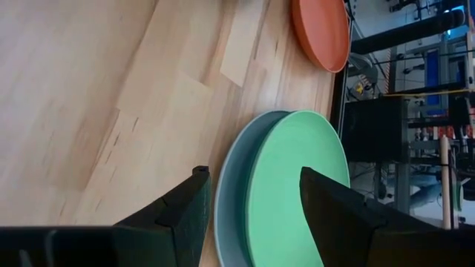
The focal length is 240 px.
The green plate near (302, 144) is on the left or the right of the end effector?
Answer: right
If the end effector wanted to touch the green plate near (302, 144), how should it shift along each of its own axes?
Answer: 3.5 inches right, then 3.3 inches down, then 9.4 inches forward
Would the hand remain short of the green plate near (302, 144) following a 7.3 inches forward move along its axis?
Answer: yes
